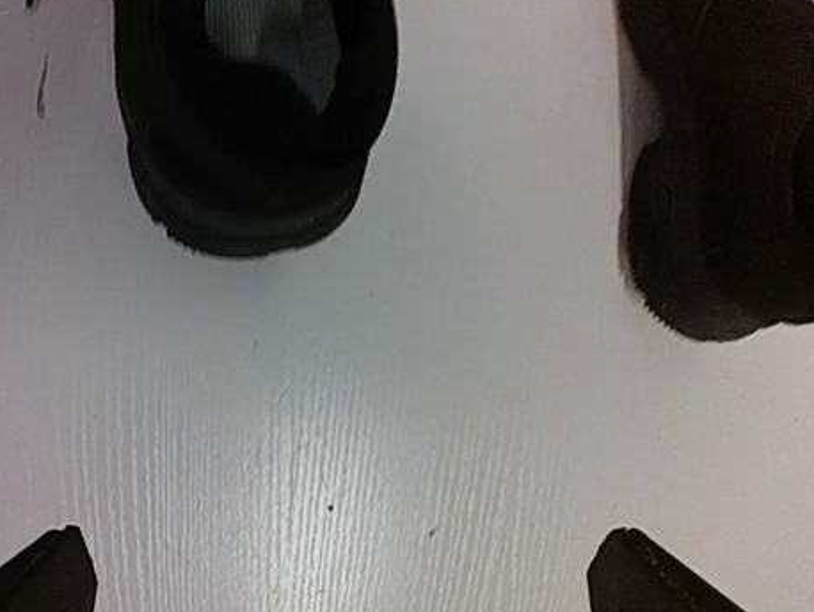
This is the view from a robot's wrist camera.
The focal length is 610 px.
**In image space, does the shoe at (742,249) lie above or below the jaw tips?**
above

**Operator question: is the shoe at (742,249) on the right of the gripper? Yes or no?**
yes

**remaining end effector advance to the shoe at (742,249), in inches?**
roughly 6 inches

